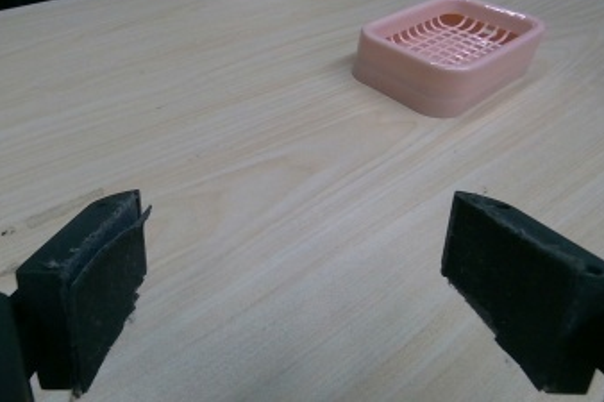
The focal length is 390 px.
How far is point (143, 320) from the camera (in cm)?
16.0
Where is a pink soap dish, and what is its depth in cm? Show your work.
Position in the image: (449, 49)
Edge pixels: (361, 30), (517, 77)
Apparent size = sqrt((517 - 361)**2 + (77 - 30)**2) = 163 px
Actual size ~ 11.8 cm
Distance from the camera = focal length * actual size / apparent size = 390 * 11.8 / 163 = 28.2 cm
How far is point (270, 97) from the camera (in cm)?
27.2
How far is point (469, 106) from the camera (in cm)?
25.6
